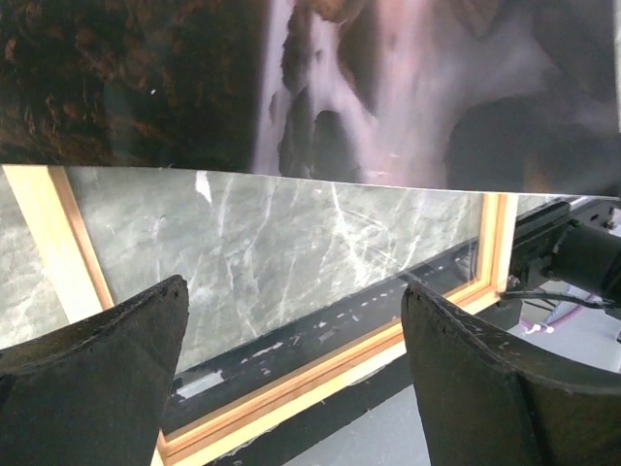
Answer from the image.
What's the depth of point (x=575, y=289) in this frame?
Approx. 46.2 cm.
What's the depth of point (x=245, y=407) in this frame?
Approx. 28.9 cm.
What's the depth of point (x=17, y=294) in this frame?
Approx. 20.0 cm.
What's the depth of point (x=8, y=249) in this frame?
Approx. 19.2 cm.
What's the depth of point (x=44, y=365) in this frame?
Approx. 7.0 cm.
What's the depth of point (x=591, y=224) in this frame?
Approx. 46.2 cm.
